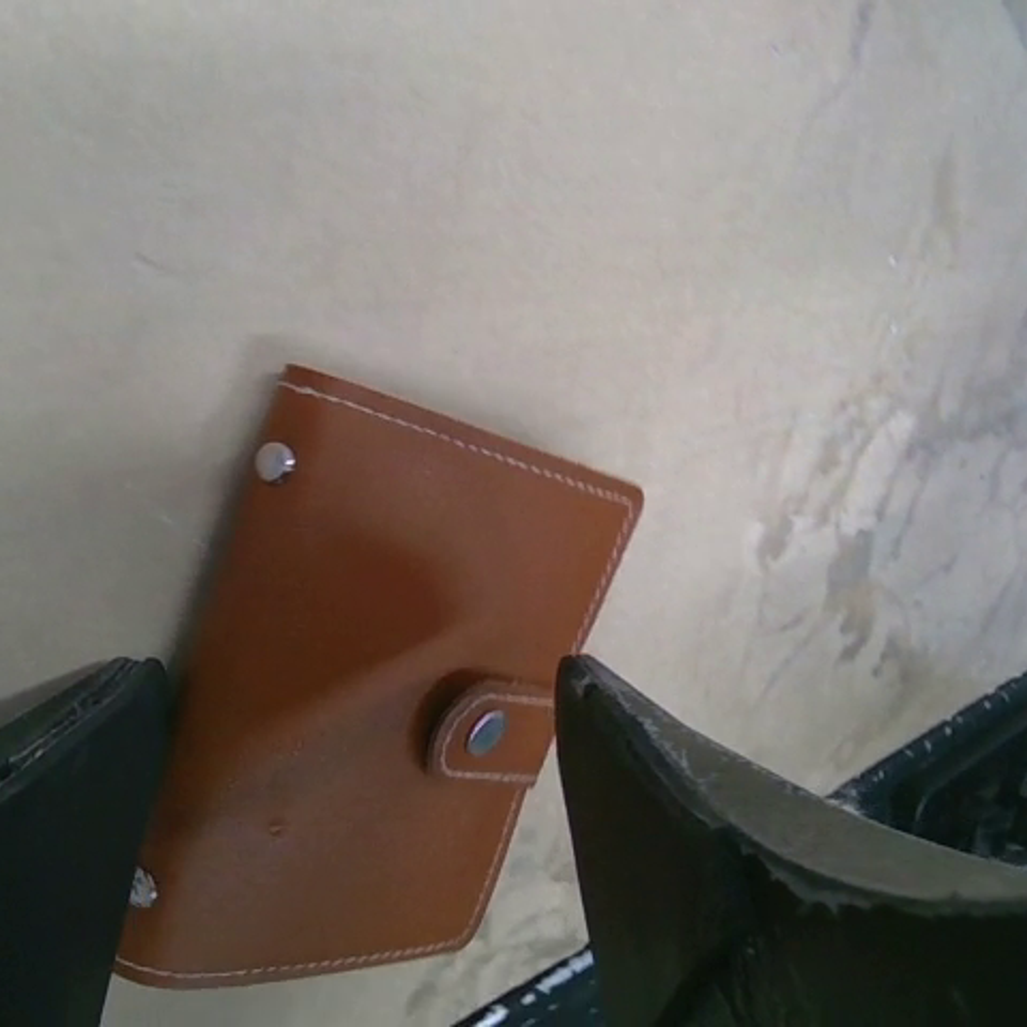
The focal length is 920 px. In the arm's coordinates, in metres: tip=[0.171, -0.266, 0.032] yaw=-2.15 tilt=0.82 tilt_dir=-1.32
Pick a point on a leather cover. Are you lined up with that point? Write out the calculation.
Leather cover: pixel (418, 565)
Going straight down, the gripper lands at: (322, 656)
Offset right in the image ≈ 0.019 m
Offset up in the image ≈ 0.013 m
Image right, in the arm's axes = (cos(yaw), sin(yaw)) = (cos(-2.15), sin(-2.15)) = (-0.547, -0.837)
Image up, in the arm's axes = (-sin(yaw), cos(yaw)) = (0.837, -0.547)
Move = offset right × image right + offset up × image up = 0.019 × (-0.547, -0.837) + 0.013 × (0.837, -0.547) = (0.000, -0.023) m
Target = tip + move = (0.171, -0.266) + (0.000, -0.023) = (0.171, -0.289) m
Distance to move = √(0.000² + (-0.023)²) = 0.023 m
Lined up (within 0.02 m)? 0.023 ≥ 0.02, so no
